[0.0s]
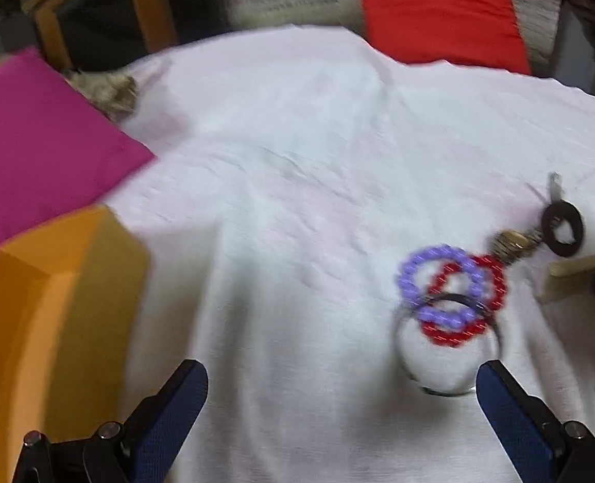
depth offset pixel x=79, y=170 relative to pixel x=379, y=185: 7 cm
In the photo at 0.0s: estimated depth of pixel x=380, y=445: 12 cm
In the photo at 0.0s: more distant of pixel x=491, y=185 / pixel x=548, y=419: Pixel x=491, y=185
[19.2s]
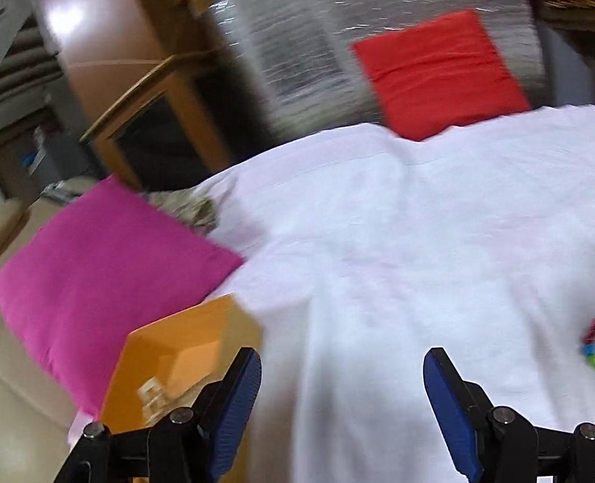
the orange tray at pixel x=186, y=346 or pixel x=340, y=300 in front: Pixel x=340, y=300
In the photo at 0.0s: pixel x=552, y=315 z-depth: 14 cm
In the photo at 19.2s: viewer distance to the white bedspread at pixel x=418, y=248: 34 cm
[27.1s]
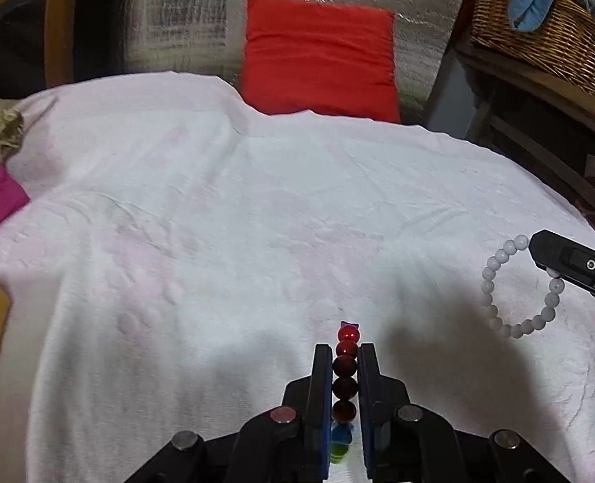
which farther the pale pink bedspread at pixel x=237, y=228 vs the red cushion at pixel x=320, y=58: The red cushion
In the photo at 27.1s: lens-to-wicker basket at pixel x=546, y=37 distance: 43 cm
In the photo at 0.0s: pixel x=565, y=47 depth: 58 cm
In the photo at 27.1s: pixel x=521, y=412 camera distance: 16 cm
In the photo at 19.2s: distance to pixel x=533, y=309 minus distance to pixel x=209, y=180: -56 cm
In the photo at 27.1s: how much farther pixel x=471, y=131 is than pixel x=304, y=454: 94 cm
